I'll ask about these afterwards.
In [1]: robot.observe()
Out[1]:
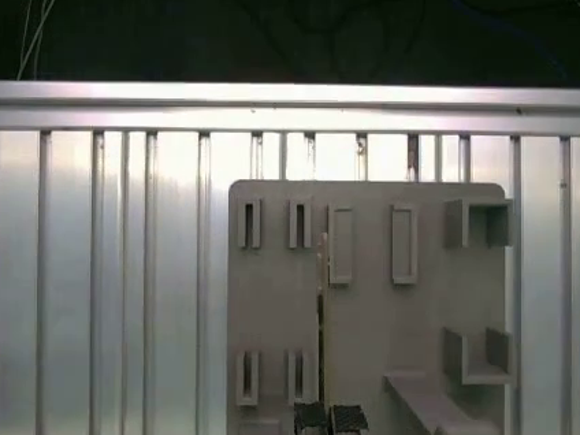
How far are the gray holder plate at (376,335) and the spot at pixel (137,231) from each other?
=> 19.5 centimetres
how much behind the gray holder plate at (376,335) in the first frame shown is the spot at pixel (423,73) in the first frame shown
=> That's about 86.0 centimetres.
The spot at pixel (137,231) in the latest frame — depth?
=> Estimated at 40.7 centimetres.
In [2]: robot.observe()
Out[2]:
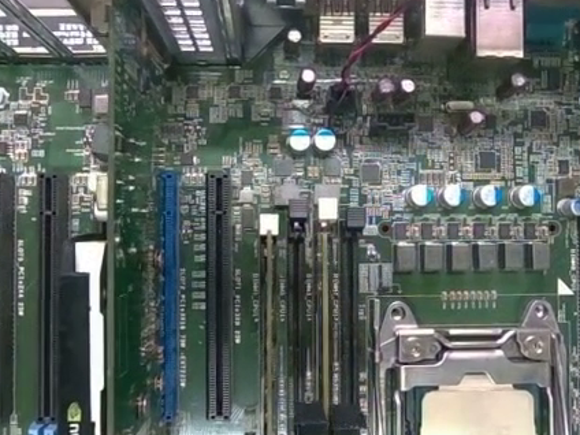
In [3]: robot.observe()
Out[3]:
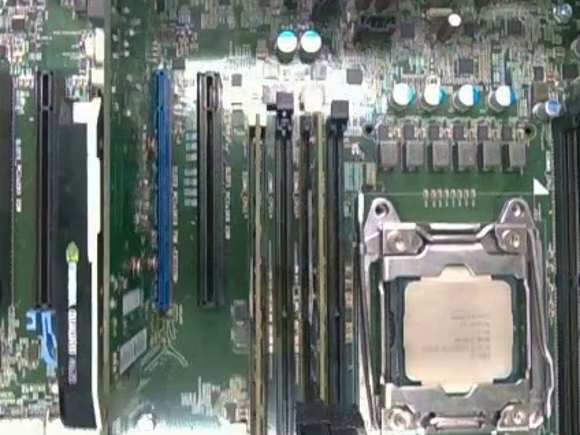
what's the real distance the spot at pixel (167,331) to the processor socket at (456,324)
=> Around 11.2 centimetres.
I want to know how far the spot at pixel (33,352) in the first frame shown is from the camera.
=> About 40.2 centimetres.
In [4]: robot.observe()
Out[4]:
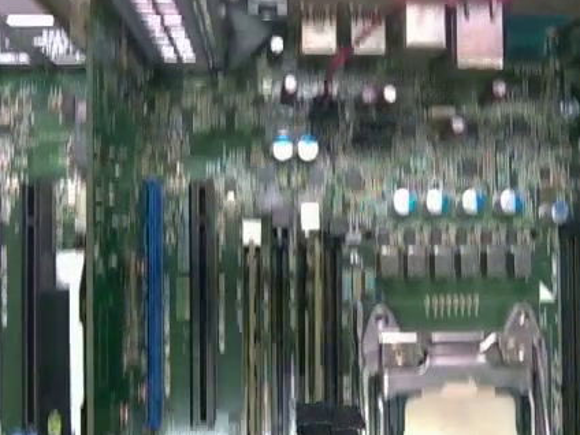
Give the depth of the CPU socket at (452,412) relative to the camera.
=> It's roughly 20.2 centimetres from the lens.
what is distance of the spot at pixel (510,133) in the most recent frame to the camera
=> 21.4 centimetres from the camera.
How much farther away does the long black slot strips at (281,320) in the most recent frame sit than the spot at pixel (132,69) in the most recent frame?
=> That's about 3.3 centimetres.
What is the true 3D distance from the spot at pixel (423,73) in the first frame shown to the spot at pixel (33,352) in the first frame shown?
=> It's about 108.7 centimetres.
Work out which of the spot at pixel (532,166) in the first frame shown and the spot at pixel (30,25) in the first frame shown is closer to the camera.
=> Should be the spot at pixel (532,166) in the first frame shown.
